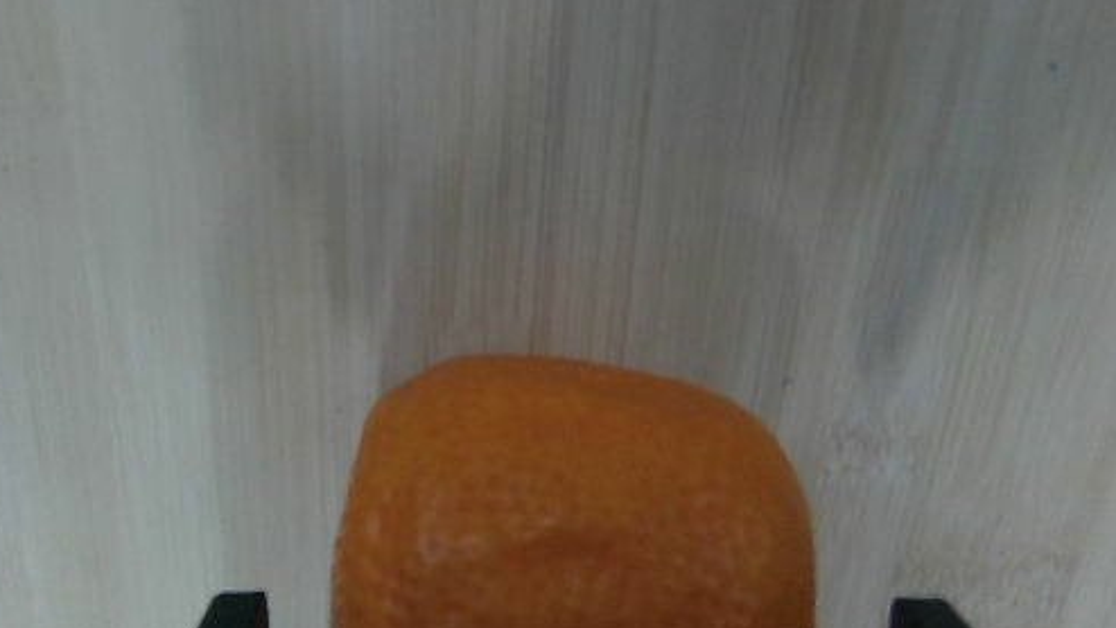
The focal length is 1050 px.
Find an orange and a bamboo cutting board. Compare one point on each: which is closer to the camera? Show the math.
Orange: at (574, 572), depth: about 13.0 cm
Bamboo cutting board: at (288, 75), depth: about 16.1 cm
Depths: 13.0 < 16.1
Closer: orange
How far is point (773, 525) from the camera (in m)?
0.137
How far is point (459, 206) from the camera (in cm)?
17.1
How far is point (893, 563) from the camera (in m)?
0.205
